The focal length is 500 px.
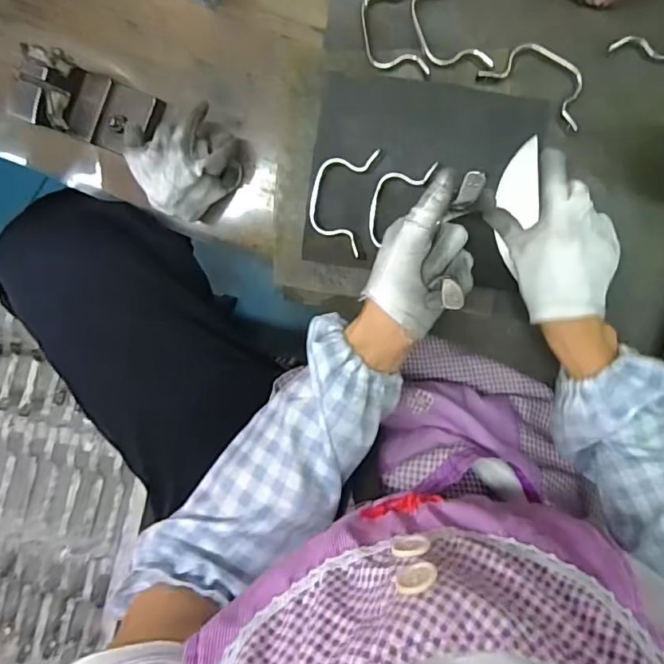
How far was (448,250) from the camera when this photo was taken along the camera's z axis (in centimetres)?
36.9

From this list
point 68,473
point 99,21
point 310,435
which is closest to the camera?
point 310,435

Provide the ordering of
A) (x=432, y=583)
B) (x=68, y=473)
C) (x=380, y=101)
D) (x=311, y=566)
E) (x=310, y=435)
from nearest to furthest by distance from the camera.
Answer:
(x=432, y=583) < (x=311, y=566) < (x=310, y=435) < (x=380, y=101) < (x=68, y=473)

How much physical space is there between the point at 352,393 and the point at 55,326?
265 mm

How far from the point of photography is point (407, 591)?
0.24 m

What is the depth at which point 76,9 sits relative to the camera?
481 mm

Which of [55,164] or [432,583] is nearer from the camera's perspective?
[432,583]

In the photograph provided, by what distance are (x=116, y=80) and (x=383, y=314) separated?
1.119 feet

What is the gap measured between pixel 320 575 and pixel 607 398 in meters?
0.23

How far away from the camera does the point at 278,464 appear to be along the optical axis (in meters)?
0.38

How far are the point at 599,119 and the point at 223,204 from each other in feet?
1.20

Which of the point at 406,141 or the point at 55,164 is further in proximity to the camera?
the point at 55,164

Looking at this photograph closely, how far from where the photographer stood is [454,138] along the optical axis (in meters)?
0.42

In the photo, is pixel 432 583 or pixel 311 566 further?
pixel 311 566

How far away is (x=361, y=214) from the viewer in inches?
17.54

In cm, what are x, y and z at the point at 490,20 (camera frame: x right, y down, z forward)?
(14.8, -29.0, 41.4)

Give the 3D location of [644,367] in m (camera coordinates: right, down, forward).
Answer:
(0.237, 0.026, 0.368)

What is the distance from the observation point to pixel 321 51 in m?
0.45

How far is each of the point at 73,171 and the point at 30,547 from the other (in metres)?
0.59

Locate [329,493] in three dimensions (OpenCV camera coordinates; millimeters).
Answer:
(1, 111, 387)

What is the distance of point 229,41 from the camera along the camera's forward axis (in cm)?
46.1

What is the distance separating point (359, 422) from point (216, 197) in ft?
0.80

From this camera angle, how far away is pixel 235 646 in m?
0.27
